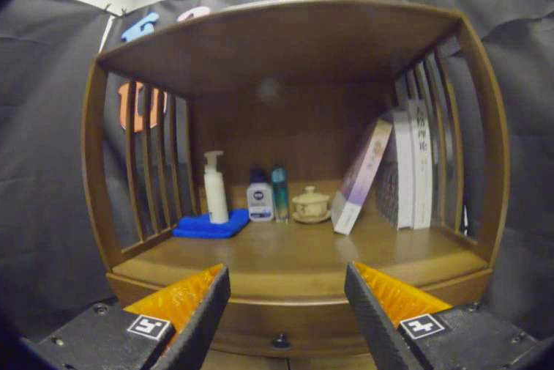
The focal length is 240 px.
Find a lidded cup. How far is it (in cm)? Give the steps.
Pixel: (312, 206)
Opposite edges: (291, 205), (329, 203)
Apparent span = √((329 - 291)² + (205 - 203)²) = 38 px
Real span ≈ 8.2 cm
Distance = focal length · real span / apparent span = 240 · 8.2 / 38 = 51.8 cm
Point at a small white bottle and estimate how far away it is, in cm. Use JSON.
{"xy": [260, 201], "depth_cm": 54.2}
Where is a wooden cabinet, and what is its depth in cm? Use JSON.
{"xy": [293, 45], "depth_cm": 32.1}
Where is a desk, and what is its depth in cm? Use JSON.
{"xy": [293, 262], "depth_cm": 32.2}
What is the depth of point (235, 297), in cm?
23.1
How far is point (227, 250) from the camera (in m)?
0.37
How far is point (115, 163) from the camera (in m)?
0.89
